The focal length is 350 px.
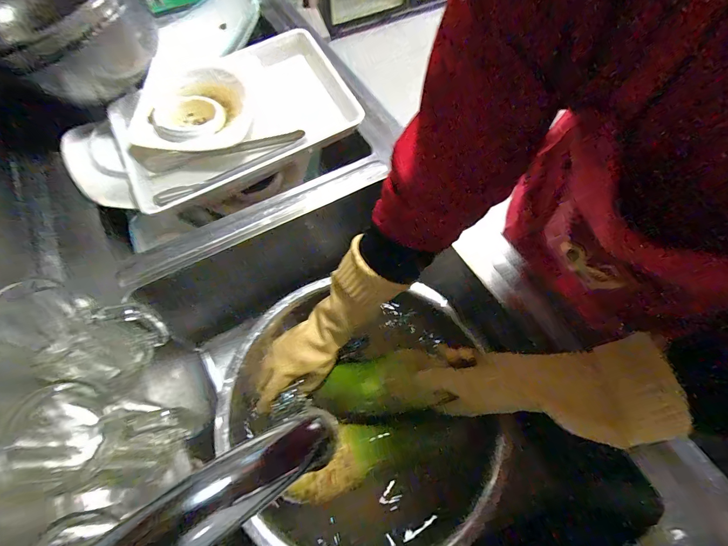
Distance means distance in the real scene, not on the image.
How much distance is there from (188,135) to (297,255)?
0.236 metres

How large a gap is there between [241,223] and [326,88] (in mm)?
332

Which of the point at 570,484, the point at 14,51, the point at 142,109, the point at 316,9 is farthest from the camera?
the point at 316,9

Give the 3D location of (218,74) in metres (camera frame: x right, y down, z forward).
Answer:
(-0.231, -0.316, 0.555)

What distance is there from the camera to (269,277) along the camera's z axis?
56.5cm

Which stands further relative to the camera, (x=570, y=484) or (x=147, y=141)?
(x=147, y=141)

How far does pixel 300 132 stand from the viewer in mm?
532

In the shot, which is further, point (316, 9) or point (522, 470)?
point (316, 9)

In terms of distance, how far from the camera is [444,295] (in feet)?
1.777

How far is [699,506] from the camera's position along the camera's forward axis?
13.04 inches

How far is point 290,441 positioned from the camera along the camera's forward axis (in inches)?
19.46

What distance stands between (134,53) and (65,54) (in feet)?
0.314

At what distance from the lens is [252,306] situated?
1.931 feet

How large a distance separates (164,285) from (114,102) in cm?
31.9

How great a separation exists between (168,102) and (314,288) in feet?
1.211

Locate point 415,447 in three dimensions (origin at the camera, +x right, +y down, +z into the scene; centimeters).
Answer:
(7.3, 24.4, 48.7)

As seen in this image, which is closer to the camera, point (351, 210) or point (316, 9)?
point (351, 210)

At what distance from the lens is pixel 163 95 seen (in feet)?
1.798

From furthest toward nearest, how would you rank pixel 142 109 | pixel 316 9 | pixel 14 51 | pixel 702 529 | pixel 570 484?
pixel 316 9
pixel 142 109
pixel 14 51
pixel 570 484
pixel 702 529

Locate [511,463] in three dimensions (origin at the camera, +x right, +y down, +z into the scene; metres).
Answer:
(0.186, 0.241, 0.440)

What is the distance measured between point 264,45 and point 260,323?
45.6 cm

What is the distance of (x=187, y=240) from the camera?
18.65 inches

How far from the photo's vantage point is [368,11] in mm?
1921
